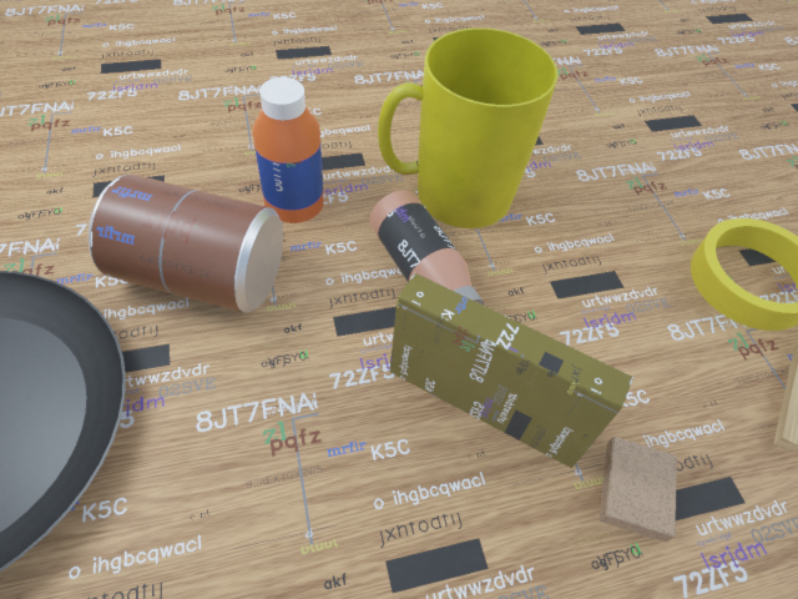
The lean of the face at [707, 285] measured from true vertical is 0 deg.
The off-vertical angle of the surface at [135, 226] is 57 deg.
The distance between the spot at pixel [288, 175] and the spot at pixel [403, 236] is 0.097 meters.
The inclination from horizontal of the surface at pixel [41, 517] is 26 deg.
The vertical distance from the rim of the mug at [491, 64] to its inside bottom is 0.119 meters.
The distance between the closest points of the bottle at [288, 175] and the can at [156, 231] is 0.033 meters.
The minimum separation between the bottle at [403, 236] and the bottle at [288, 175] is 0.048 meters.
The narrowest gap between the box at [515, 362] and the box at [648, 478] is 0.015 meters.
